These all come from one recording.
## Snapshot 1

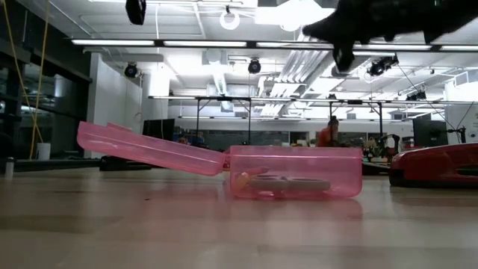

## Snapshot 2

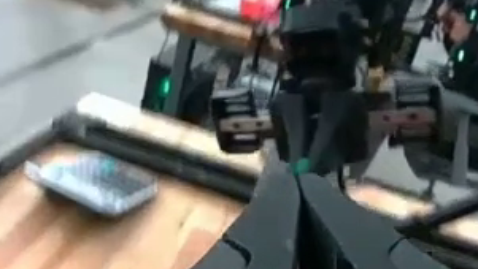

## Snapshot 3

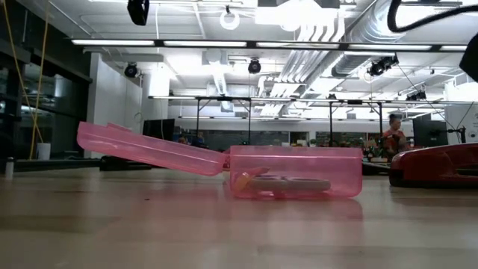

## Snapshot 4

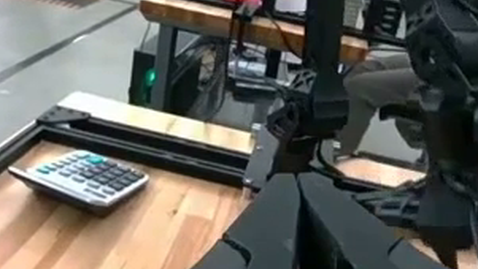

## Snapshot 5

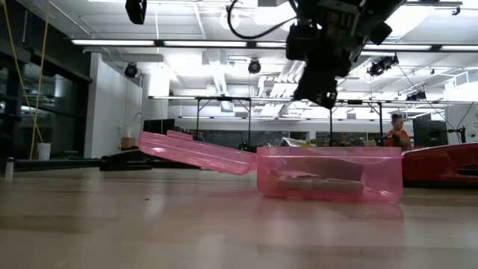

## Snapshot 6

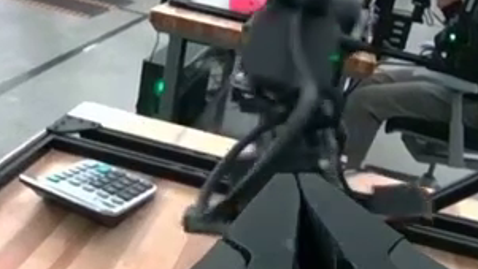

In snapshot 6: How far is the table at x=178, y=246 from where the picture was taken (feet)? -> Roughly 2.1 feet.
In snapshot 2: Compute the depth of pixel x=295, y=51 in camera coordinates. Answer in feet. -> 1.4 feet or so.
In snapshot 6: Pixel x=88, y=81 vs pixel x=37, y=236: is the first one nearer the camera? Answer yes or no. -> No
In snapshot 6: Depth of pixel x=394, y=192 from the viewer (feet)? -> Approximately 1.1 feet.
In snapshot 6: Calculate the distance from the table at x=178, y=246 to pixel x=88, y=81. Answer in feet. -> Just about 9.6 feet.
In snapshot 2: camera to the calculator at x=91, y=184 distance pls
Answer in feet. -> The depth is 2.2 feet.
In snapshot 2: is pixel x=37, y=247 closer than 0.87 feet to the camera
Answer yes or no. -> No
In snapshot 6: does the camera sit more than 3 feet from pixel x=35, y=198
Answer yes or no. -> No
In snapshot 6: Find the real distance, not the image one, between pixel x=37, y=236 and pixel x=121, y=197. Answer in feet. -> Roughly 0.4 feet in a straight line.
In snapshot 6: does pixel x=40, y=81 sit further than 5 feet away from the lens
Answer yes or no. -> Yes
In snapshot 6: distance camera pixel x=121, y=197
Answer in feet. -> Estimated at 2.2 feet.
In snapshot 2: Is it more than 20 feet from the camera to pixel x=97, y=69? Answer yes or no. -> No
